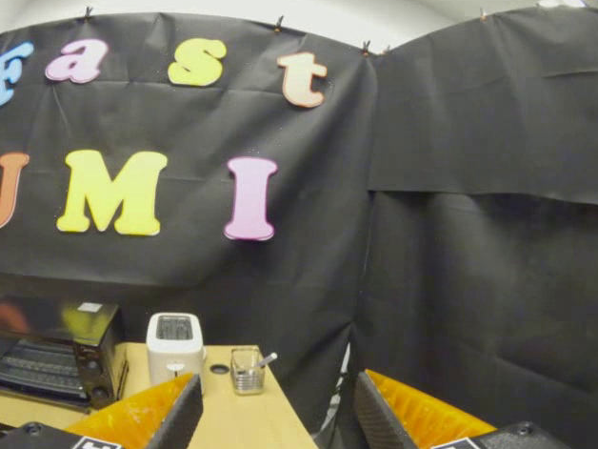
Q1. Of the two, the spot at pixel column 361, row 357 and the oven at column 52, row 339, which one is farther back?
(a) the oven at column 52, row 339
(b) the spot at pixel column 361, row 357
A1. (b) the spot at pixel column 361, row 357

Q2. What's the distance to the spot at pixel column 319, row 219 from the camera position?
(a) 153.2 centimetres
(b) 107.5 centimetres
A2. (b) 107.5 centimetres

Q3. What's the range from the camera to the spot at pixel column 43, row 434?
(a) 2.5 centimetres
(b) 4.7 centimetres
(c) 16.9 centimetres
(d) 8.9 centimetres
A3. (b) 4.7 centimetres

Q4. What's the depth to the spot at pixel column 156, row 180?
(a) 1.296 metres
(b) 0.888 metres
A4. (b) 0.888 metres

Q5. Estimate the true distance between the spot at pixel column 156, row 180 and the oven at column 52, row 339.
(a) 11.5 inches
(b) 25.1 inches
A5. (b) 25.1 inches

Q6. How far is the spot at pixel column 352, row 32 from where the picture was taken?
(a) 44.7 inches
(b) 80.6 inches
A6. (a) 44.7 inches

